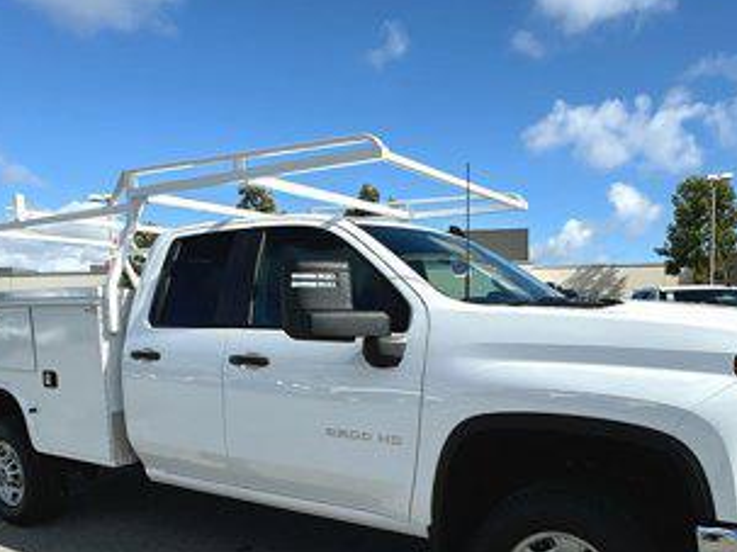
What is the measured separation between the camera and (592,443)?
115 inches

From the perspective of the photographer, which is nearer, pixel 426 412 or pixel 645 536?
pixel 645 536

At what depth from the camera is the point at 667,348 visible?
106 inches

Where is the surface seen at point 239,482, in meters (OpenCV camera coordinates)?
(-0.68, 1.10, 4.07)

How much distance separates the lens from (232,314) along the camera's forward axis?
4211 millimetres

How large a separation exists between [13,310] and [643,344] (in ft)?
13.8

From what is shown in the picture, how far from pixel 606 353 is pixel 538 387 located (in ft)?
0.95

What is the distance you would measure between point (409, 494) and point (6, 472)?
3.62 meters

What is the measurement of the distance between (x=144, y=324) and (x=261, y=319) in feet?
2.98

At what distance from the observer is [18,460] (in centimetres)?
541

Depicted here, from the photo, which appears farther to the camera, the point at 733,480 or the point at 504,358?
the point at 504,358

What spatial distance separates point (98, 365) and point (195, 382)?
32.4 inches

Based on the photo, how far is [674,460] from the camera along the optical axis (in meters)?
2.62

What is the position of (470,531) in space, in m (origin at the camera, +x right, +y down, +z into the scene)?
(0.46, 1.16, 3.36)

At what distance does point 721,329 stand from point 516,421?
2.72ft

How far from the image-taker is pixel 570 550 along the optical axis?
2829 millimetres

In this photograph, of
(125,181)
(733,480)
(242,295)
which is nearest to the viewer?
(733,480)

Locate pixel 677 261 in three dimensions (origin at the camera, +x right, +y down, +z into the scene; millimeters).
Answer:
(18126, -803, 44338)

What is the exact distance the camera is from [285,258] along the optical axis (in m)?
4.11

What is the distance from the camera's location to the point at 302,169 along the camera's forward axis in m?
3.86

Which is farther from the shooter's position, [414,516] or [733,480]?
[414,516]

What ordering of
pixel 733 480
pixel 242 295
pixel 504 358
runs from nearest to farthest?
pixel 733 480, pixel 504 358, pixel 242 295

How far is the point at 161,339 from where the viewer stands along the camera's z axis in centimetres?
447
